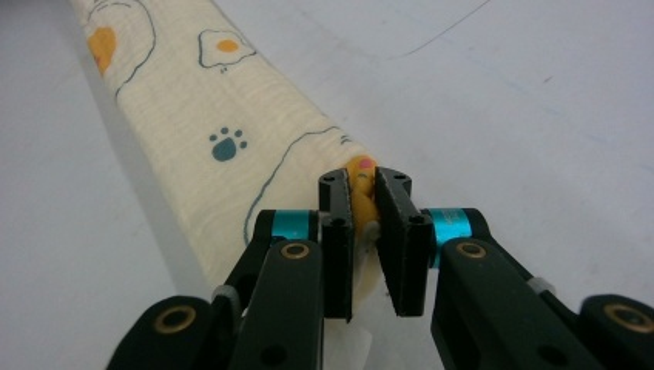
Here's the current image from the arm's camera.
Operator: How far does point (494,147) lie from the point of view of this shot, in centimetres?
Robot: 14.1 cm
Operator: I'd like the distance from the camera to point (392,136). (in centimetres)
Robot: 15.2 cm
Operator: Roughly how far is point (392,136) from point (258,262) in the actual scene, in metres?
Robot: 0.098 m
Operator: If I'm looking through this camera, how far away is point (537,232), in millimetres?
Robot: 124 mm
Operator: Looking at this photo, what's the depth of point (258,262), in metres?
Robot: 0.074 m
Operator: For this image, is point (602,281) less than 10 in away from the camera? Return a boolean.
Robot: true
